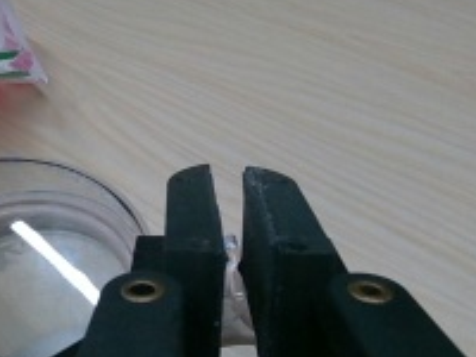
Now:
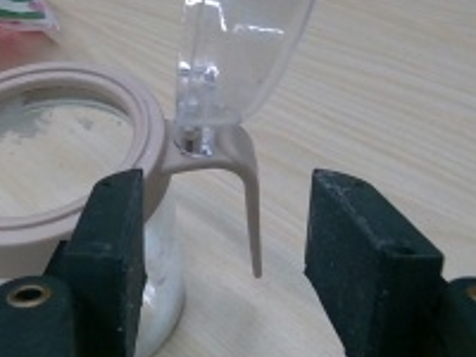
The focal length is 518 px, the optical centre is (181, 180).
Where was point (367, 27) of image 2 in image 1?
[383, 79]
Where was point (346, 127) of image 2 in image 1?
[361, 203]
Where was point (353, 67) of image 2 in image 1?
[368, 128]
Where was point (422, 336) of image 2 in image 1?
on the gripper
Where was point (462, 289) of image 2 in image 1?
on the gripper
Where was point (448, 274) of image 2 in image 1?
out of view
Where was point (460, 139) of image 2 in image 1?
out of view
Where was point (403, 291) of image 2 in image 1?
on the gripper
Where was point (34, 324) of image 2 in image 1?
on the gripper
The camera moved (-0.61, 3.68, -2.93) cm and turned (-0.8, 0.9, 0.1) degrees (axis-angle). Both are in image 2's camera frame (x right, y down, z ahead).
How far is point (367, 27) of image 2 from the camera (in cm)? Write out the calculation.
Match in image 1: (383, 79)
Lens distortion: small
Corrected for the turn = (383, 79) rotated by (0.8, -0.9, -0.1) degrees = (374, 72)
Disparity in y = 72 - 27 = 45 px
Pixels from centre = 72 - 180 = -108 px
Depth = (focal length × move down - pixels from centre × move ahead) / disparity = (518 × 3.68 - (-108) × (-2.93)) / 45 = (1906.24 - 316.44) / 45 = 1589.8 / 45 = 35.3 cm
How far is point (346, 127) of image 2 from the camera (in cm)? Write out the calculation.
Match in image 1: (361, 203)
Lens distortion: small
Corrected for the turn = (361, 203) rotated by (0.8, -0.9, -0.1) degrees = (352, 195)
Disparity in y = 195 - 127 = 68 px
Pixels from centre = 195 - 180 = 15 px
Depth = (focal length × move down - pixels from centre × move ahead) / disparity = (518 × 3.68 - 15 × (-2.93)) / 68 = (1906.24 - (-43.95)) / 68 = 1950.19 / 68 = 28.7 cm
